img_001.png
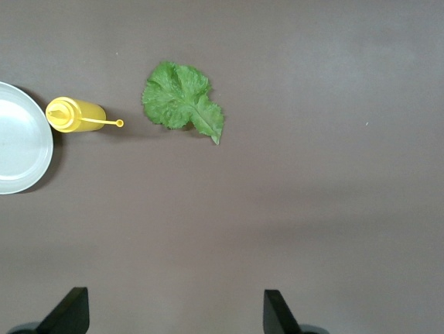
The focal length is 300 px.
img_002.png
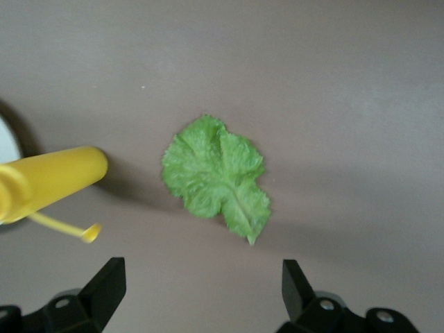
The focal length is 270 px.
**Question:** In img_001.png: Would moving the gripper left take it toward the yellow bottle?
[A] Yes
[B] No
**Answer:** [A] Yes

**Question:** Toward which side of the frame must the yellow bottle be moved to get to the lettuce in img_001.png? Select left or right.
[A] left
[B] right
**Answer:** [B] right

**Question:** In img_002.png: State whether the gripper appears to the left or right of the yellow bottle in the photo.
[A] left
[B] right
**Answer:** [B] right

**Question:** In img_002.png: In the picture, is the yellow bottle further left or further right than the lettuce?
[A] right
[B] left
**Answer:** [B] left

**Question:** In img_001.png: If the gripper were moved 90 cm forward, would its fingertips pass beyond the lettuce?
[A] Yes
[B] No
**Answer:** [A] Yes

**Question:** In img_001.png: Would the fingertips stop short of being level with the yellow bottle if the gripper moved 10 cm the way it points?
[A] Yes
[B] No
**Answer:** [A] Yes

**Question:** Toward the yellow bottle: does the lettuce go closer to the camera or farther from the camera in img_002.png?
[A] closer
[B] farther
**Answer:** [A] closer

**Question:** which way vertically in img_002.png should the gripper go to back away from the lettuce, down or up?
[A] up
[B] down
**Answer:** [B] down

